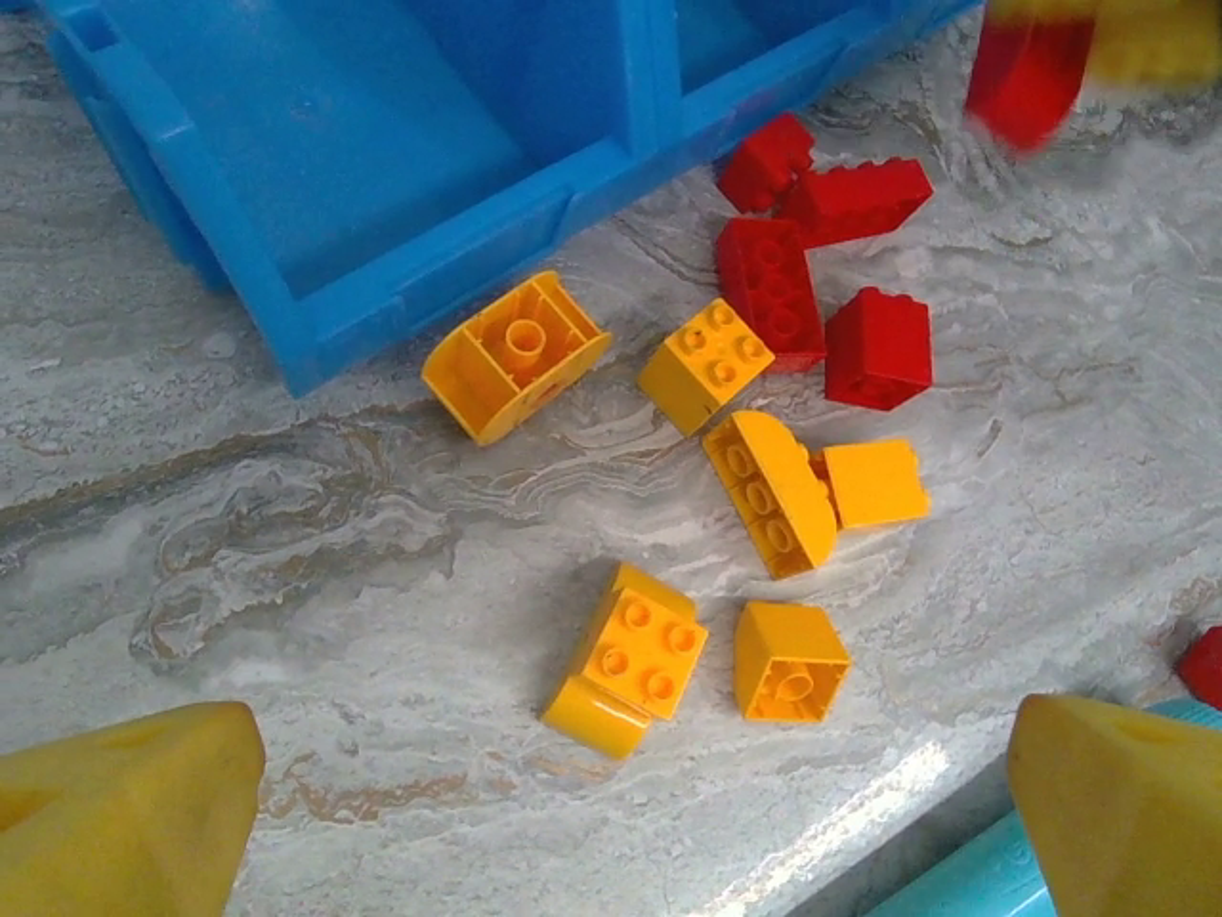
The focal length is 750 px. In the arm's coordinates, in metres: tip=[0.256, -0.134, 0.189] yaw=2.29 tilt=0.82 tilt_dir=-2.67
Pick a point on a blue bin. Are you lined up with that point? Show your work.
Blue bin: at (367, 163)
Going straight down, the gripper lands at: (501, 730)
Gap right in the image: about -0.067 m
Gap up in the image: about 0.214 m
Image right, in the arm's axes = (cos(yaw), sin(yaw)) = (cos(2.29), sin(2.29)) = (-0.659, 0.752)
Image up, in the arm's axes = (-sin(yaw), cos(yaw)) = (-0.752, -0.659)
Move = gap right * image right + gap up * image up = -0.067 * (-0.659, 0.752) + 0.214 * (-0.752, -0.659) = (-0.117, -0.191) m
New position = tip + move = (0.256, -0.134) + (-0.117, -0.191) = (0.139, -0.325) m
Distance to move = sqrt((-0.117)^2 + (-0.191)^2) = 0.224 m
Lined up (within 0.02 m)? 0.224 >= 0.02, so no
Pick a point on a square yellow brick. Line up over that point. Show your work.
Square yellow brick: at (791, 658)
Going straight down, the gripper lands at: (501, 730)
Gap right in the image: about 0.094 m
Gap up in the image: about 0.024 m
Image right, in the arm's axes = (cos(yaw), sin(yaw)) = (cos(2.29), sin(2.29)) = (-0.659, 0.752)
Image up, in the arm's axes = (-sin(yaw), cos(yaw)) = (-0.752, -0.659)
Move = gap right * image right + gap up * image up = 0.094 * (-0.659, 0.752) + 0.024 * (-0.752, -0.659) = (-0.080, 0.055) m
New position = tip + move = (0.256, -0.134) + (-0.080, 0.055) = (0.176, -0.079) m
Distance to move = sqrt((-0.080)^2 + 0.055^2) = 0.097 m
Lined up already (within 0.02 m)? 0.097 >= 0.02, so no
